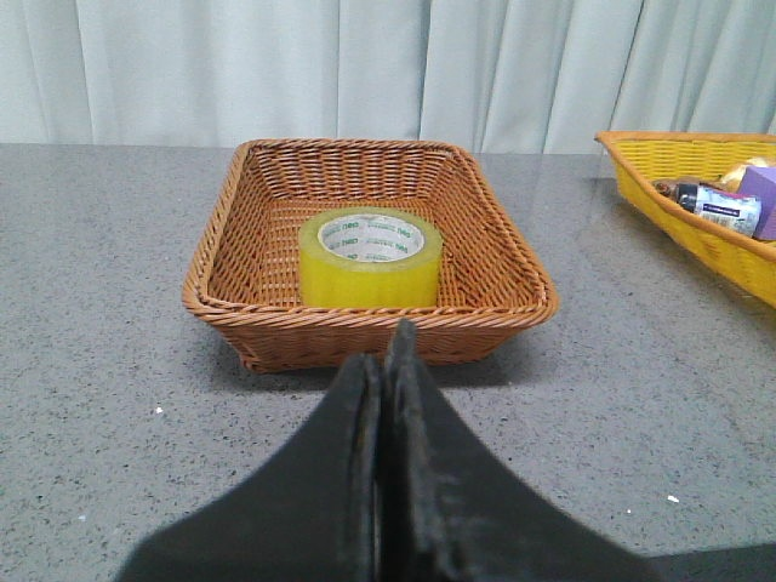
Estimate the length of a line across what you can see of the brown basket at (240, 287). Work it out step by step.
Actual span ≈ 24.4 cm
Opposite edges: (193, 259), (527, 244)
Apparent span = √((527 - 193)² + (259 - 244)²) = 334 px
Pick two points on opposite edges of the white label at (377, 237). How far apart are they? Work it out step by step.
Actual span ≈ 8.3 cm
Opposite edges: (318, 237), (423, 237)
Apparent span = 423 - 318 = 105 px
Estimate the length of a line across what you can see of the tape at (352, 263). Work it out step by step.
Actual span ≈ 10.2 cm
Opposite edges: (300, 257), (439, 257)
Apparent span = 439 - 300 = 139 px
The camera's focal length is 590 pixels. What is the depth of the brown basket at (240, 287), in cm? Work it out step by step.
Distance from the camera = focal length × actual span / apparent span = 590 × 24.4 / 334 = 43.1 cm
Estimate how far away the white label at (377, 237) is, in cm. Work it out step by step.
Distance from the camera = focal length × actual span / apparent span = 590 × 8.3 / 105 = 46.6 cm
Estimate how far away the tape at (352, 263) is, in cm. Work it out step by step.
Distance from the camera = focal length × actual span / apparent span = 590 × 10.2 / 139 = 43.3 cm
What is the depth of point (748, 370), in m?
0.443
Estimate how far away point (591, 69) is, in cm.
82.0
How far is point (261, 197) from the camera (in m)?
0.608
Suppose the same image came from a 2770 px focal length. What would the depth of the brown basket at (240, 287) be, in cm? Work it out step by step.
Distance from the camera = focal length × actual span / apparent span = 2770 × 24.4 / 334 = 202.4 cm
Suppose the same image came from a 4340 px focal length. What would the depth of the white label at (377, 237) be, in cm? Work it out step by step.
Distance from the camera = focal length × actual span / apparent span = 4340 × 8.3 / 105 = 343.1 cm
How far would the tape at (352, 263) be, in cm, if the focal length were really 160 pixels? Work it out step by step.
Distance from the camera = focal length × actual span / apparent span = 160 × 10.2 / 139 = 11.7 cm
